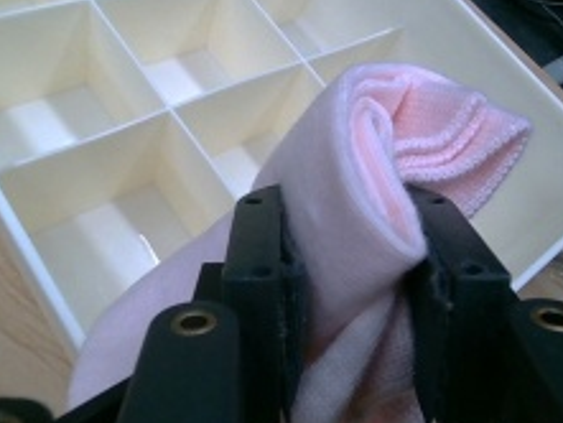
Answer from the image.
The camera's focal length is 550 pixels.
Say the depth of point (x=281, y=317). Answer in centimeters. about 7.6 cm
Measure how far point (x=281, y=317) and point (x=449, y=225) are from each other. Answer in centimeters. about 3.1 cm
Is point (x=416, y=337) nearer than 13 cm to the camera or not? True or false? true
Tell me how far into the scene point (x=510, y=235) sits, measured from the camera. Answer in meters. about 0.235 m
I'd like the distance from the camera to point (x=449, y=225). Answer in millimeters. about 87 mm
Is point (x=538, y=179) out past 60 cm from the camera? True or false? false
